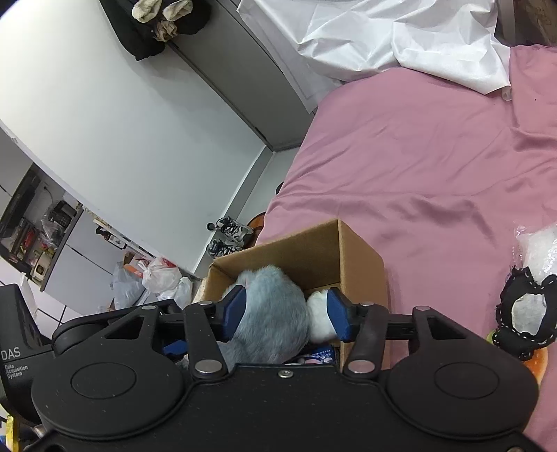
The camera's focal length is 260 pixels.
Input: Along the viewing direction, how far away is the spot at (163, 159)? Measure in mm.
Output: About 1148 millimeters from the camera.
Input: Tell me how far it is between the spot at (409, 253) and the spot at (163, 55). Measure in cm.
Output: Estimated: 148.7 centimeters.
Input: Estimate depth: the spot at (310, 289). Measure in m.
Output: I'd estimate 0.265 meters.
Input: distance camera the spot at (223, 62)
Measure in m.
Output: Maybe 1.119 meters.
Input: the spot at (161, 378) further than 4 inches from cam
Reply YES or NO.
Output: NO
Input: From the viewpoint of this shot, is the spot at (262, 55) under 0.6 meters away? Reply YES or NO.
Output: NO
